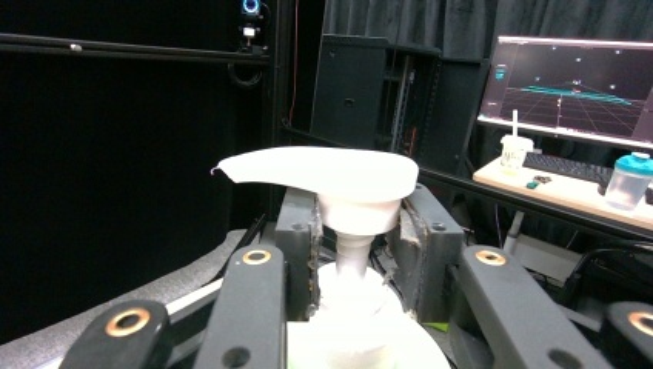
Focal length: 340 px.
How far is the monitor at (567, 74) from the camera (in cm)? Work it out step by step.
Actual span ≈ 35.1 cm
Opposite edges: (564, 137), (569, 40)
Span in pixels = √((569 − 564)² + (137 − 40)²) = 97 px
Depth = focal length × actual span ÷ span in pixels = 340 × 35.1 ÷ 97 = 123.0 cm
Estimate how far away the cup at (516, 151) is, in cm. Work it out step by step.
Actual span ≈ 12.4 cm
Opposite edges: (516, 136), (516, 171)
Span in pixels = 171 − 136 = 35 px
Depth = focal length × actual span ÷ span in pixels = 340 × 12.4 ÷ 35 = 120.5 cm
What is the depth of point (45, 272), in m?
1.081
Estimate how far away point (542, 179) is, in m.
1.134
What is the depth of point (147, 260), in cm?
136.0
